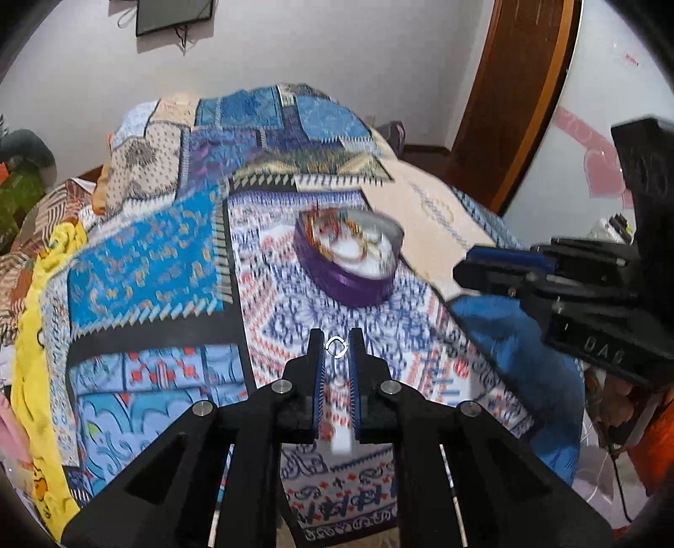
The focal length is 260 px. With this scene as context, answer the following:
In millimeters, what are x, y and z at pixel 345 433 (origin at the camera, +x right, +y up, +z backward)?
(5, -102, -141)

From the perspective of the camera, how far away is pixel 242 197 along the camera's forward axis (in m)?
0.269

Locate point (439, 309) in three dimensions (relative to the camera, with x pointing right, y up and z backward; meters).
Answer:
(0.087, -0.032, -0.208)

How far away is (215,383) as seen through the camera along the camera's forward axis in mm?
151

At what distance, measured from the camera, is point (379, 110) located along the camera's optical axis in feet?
5.134

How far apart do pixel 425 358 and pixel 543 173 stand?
118.5cm

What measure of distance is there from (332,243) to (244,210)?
4.32 inches

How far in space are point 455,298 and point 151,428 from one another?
0.269 meters

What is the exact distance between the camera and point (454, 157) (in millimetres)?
1957

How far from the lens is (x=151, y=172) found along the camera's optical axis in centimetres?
42.3

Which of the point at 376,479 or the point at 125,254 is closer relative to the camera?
the point at 376,479

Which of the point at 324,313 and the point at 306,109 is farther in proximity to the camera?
the point at 306,109

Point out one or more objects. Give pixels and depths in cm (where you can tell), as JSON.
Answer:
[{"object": "patterned bedspread", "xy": [143, 257], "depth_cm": 21.3}, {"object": "tin", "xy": [347, 265], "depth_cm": 19.0}, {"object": "small silver ring", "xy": [335, 348]}]

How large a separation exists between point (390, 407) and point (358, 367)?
24mm

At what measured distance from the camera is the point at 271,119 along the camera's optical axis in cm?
63.5

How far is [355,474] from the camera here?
12.0 cm

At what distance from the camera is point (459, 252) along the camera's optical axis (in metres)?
0.290

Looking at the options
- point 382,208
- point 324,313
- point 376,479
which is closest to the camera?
point 376,479
